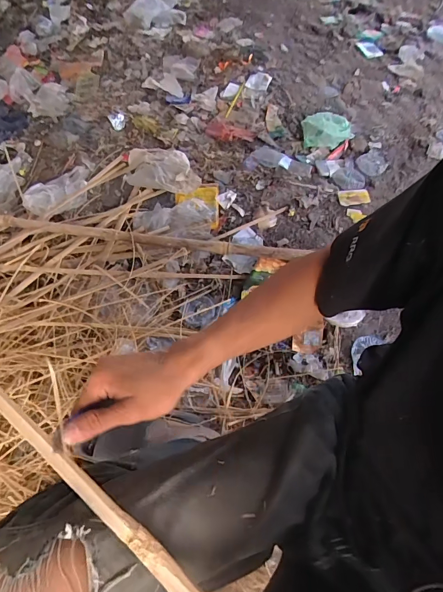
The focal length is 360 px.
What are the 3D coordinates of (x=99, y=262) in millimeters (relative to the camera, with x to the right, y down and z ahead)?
(-318, -86, 942)

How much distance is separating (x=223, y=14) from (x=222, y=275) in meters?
1.42

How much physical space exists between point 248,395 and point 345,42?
5.107ft

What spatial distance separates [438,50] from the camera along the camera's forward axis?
1.52m

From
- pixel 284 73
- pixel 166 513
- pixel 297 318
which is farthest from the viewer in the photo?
pixel 284 73

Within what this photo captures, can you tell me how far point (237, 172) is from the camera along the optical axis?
1.12 m

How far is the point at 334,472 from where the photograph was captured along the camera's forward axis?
42.3 cm

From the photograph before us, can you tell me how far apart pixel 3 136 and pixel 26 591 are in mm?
1330

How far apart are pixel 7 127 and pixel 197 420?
1.14 metres

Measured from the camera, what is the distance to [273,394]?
83.4cm

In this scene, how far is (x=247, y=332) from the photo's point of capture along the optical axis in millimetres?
421

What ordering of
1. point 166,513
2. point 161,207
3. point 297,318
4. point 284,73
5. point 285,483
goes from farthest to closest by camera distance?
point 284,73 > point 161,207 > point 297,318 > point 285,483 > point 166,513

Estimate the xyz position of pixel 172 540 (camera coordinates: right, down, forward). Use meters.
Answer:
(-0.044, 0.215, 0.321)

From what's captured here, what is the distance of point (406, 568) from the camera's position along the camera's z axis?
1.158 feet

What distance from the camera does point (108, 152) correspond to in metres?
1.17

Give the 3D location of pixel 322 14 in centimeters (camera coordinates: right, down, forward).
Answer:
(48.9, -136.1, 175.9)

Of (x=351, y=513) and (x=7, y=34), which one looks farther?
(x=7, y=34)

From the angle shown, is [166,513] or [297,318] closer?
[166,513]

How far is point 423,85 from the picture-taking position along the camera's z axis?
55.03 inches

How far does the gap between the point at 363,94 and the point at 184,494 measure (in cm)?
148.3

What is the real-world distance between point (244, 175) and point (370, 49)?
939 millimetres

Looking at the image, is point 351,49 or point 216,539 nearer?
point 216,539

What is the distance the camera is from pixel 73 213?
1.06 m
